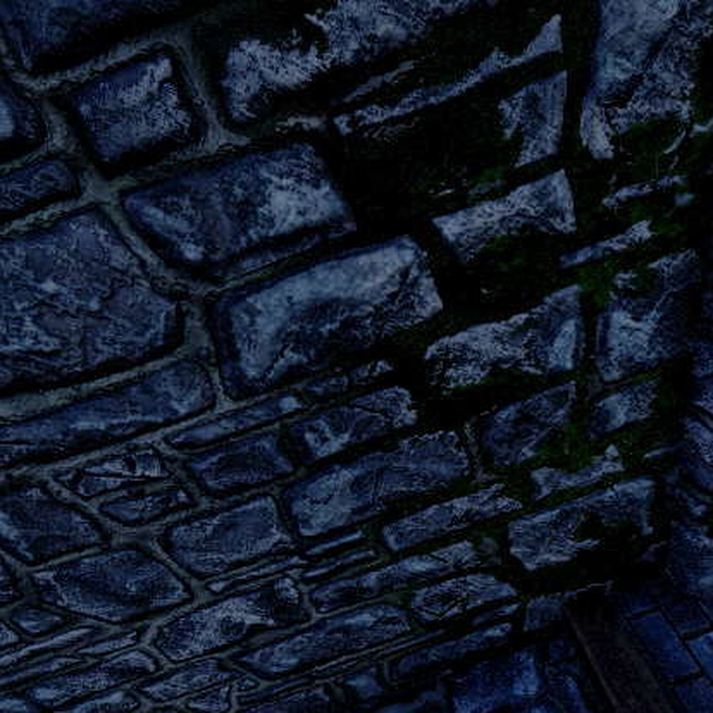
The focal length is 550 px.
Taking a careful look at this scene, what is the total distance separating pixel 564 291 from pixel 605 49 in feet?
2.49

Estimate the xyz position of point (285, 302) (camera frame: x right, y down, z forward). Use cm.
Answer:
(-25, -18, 195)

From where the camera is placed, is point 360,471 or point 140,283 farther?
point 360,471

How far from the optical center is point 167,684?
293 centimetres

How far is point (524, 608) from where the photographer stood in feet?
10.1

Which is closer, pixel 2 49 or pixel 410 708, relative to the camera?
pixel 2 49

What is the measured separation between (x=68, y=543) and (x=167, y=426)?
784 mm

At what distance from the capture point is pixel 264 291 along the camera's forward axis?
6.30 ft

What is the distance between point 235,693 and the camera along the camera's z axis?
3.07 m

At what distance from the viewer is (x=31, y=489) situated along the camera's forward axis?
85.3 inches

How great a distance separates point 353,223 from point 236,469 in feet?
3.65

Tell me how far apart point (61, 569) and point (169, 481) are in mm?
722

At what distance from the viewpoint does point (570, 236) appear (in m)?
1.99

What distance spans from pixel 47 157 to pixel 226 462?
122 cm

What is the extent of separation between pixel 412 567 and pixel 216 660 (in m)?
1.23

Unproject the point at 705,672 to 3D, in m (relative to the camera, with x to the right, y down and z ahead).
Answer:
(1.76, 1.60, 2.63)

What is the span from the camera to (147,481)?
2.23 m

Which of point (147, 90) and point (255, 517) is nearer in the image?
point (147, 90)

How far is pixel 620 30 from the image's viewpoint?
1708mm

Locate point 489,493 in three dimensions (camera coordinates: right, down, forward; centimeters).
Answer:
(63, 66, 256)

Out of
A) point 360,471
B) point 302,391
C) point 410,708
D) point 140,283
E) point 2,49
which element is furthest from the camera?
point 410,708

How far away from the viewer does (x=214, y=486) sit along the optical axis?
230 centimetres

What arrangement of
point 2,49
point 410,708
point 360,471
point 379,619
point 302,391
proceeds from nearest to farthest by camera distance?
point 2,49 → point 302,391 → point 360,471 → point 379,619 → point 410,708
